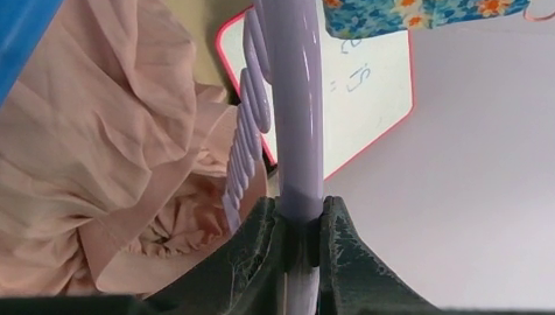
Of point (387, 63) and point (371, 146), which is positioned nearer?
point (387, 63)

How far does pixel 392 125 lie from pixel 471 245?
0.26 m

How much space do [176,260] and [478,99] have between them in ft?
2.20

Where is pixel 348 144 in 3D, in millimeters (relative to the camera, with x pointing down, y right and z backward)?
(-24, 126, -877)

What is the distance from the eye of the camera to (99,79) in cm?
26.6

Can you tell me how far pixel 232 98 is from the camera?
0.68 metres

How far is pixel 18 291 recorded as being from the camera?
0.36 metres

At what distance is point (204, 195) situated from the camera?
513 mm

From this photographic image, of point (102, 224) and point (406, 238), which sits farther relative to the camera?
point (406, 238)

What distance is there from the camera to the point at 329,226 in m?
0.11

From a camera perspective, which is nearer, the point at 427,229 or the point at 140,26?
the point at 140,26

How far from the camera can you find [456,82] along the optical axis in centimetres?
92.7

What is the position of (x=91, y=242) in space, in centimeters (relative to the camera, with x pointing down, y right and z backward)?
(5.7, -12.7, -36.5)

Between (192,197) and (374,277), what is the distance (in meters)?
0.43

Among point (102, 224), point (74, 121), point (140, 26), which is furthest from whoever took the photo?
point (102, 224)

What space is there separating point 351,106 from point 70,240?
1.765 feet

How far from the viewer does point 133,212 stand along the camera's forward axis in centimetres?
33.5

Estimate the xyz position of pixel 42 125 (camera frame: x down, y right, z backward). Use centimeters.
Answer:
(-1.5, -10.5, -23.7)

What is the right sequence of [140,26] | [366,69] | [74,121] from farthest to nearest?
[366,69]
[140,26]
[74,121]

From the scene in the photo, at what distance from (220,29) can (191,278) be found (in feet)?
1.72

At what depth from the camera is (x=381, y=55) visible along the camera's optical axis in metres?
0.78

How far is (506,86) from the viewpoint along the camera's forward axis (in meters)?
0.90

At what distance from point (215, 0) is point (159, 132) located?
0.35 meters
